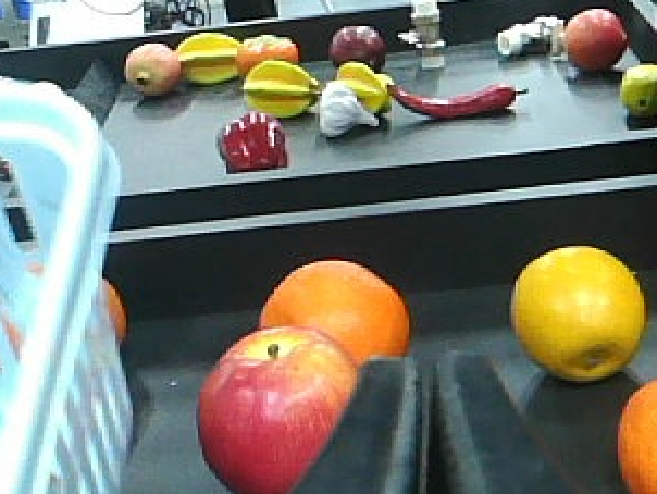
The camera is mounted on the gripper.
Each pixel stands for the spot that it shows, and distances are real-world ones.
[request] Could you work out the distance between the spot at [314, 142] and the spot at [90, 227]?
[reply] Approx. 905 millimeters.
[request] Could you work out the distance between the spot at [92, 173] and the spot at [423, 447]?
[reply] Approx. 268 millimeters.
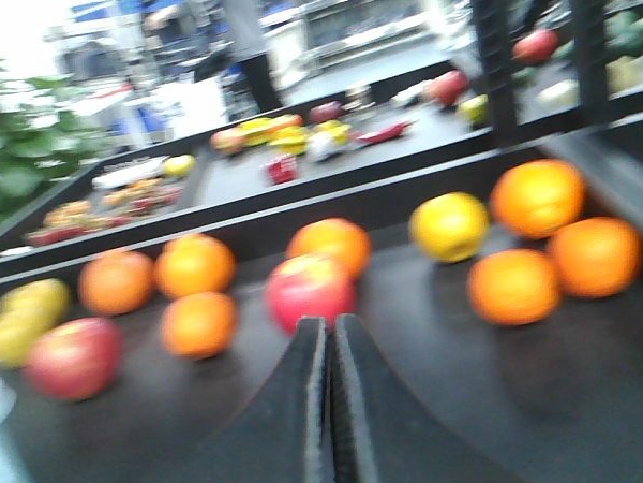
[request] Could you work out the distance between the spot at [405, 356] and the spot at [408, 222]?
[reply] Approx. 310 millimeters.
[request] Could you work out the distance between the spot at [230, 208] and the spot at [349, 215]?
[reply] Approx. 241 millimeters.
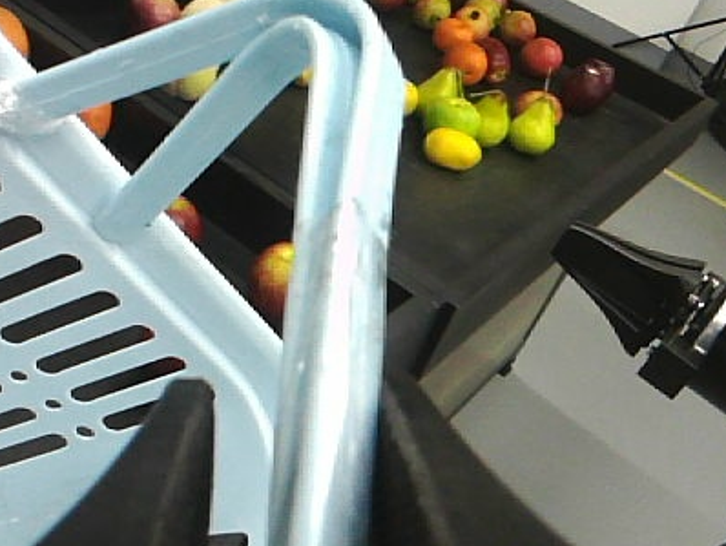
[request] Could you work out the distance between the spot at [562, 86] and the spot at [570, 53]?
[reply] Approx. 182 millimeters.
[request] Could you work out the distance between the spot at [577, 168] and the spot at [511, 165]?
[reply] Approx. 135 millimeters.
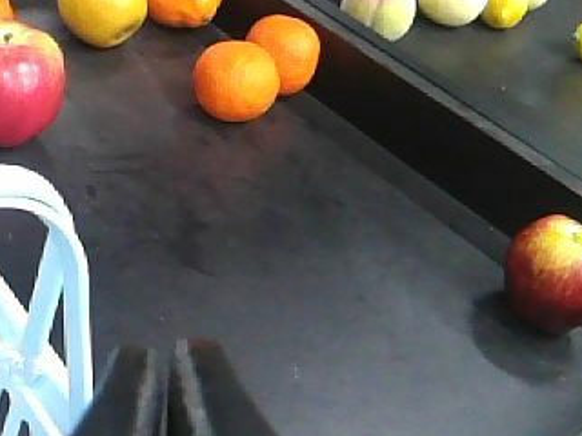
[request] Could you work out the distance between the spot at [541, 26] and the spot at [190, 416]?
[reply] Approx. 1230 millimeters.
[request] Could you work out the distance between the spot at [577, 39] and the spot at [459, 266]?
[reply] Approx. 557 millimeters.
